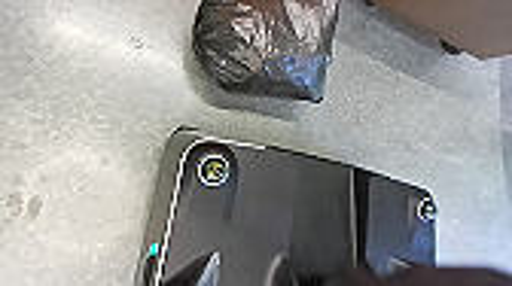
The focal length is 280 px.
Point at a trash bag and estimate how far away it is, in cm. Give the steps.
Pixel: (266, 56)
Edges: (196, 50), (330, 50)
Apparent size = 330 - 196 = 134 px
Physical size ≈ 32.2 cm
Distance = focal length · physical size / apparent size = 280 · 32.2 / 134 = 67.3 cm
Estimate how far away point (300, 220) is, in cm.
58.0
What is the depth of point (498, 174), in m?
1.362
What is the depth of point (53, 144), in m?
0.665
